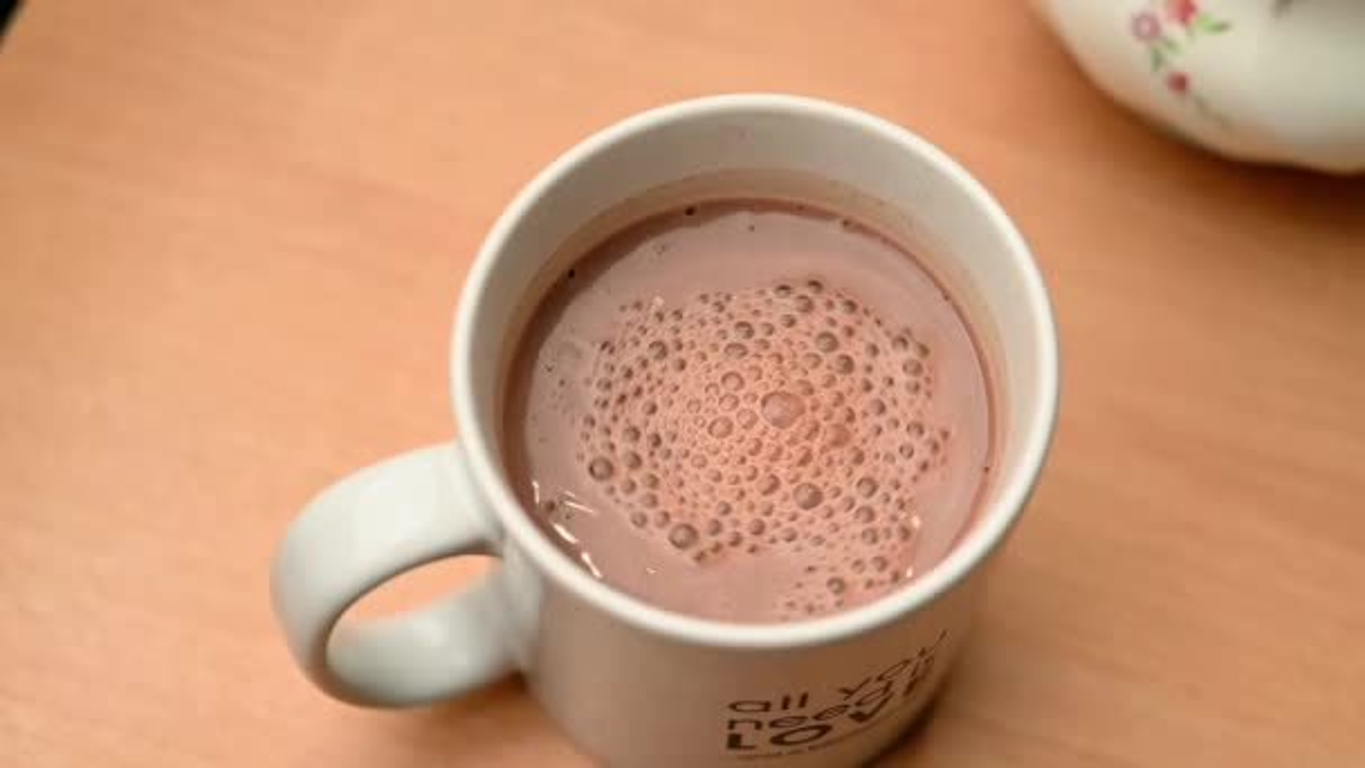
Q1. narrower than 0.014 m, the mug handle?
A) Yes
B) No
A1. B) No

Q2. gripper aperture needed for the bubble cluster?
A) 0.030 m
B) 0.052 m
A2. B) 0.052 m

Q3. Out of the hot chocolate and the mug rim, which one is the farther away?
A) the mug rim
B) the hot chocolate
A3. B) the hot chocolate

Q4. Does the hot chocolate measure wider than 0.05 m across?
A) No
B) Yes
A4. B) Yes

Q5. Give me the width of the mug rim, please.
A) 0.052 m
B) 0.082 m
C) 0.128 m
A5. B) 0.082 m

